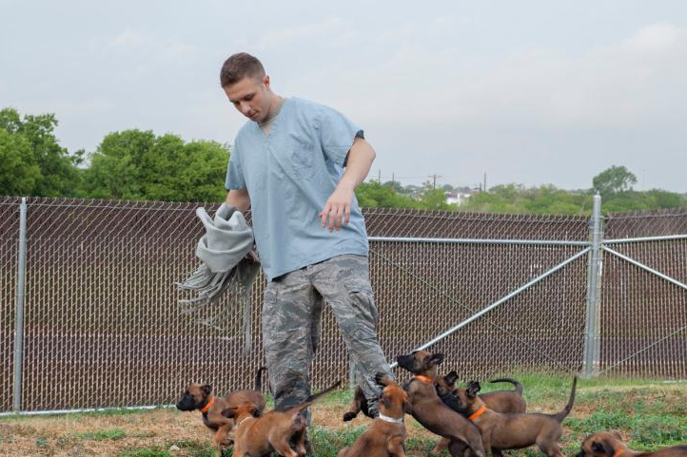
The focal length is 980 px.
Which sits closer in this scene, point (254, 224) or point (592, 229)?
point (254, 224)

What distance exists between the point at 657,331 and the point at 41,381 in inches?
299

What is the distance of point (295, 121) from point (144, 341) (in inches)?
211

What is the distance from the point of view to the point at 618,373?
12.5 m

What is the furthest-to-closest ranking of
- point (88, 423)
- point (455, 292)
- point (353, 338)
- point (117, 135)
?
point (117, 135), point (455, 292), point (88, 423), point (353, 338)

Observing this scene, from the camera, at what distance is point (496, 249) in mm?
12361

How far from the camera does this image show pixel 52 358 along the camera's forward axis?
33.5 ft

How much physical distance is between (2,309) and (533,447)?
5.98 meters

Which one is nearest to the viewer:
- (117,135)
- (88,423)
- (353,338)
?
(353,338)

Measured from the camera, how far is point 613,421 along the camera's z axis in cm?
750

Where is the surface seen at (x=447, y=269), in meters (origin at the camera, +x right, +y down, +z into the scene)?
(1.28, 0.51, 12.11)

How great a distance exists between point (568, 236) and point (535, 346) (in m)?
1.53

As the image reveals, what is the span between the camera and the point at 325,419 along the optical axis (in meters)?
8.69

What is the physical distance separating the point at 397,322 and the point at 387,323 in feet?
0.40

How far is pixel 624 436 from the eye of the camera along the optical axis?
703 centimetres

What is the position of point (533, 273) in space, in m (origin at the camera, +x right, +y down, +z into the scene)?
(2.42, 0.57, 12.55)

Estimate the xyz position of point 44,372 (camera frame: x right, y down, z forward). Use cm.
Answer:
(-313, 151, 1010)

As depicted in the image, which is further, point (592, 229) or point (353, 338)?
point (592, 229)

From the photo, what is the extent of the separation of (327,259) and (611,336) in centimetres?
790

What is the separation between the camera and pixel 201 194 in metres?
42.6

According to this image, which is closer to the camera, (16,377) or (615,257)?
(16,377)

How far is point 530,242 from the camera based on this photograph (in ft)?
40.6

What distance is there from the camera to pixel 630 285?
1275cm
